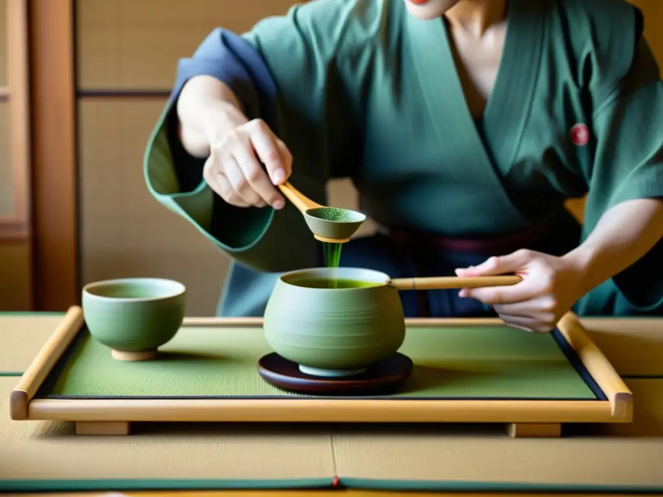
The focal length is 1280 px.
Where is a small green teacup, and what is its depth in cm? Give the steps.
Pixel: (134, 314)
Edges: (85, 318), (184, 312)
Size in the image = √((184 - 85)² + (318 - 312)²) = 99 px
Physical size ≈ 9.8 cm
Distance from the camera = focal length · physical size / size in the image = 1280 · 9.8 / 99 = 126.7 cm
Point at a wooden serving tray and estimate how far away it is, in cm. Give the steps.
Pixel: (237, 389)
Edges: (15, 389), (618, 380)
Size in the image = √((618 - 15)² + (389 - 380)²) = 603 px
Physical size ≈ 56.7 cm
Distance from the camera = focal length · physical size / size in the image = 1280 · 56.7 / 603 = 120.4 cm
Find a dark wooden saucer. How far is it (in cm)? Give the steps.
Pixel: (336, 384)
Edges: (260, 375), (408, 376)
Size in the image = √((408 - 260)² + (376 - 375)²) = 148 px
Physical size ≈ 13.6 cm
Distance from the camera = focal length · physical size / size in the image = 1280 · 13.6 / 148 = 117.6 cm
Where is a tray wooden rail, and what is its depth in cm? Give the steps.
Pixel: (325, 408)
Edges: (15, 394), (632, 398)
Size in the image = √((632 - 15)² + (398 - 394)²) = 617 px
Physical size ≈ 54.7 cm
Distance from the camera = focal length · physical size / size in the image = 1280 · 54.7 / 617 = 113.5 cm
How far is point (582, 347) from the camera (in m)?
1.305
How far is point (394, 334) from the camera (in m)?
1.186
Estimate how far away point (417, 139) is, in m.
1.620
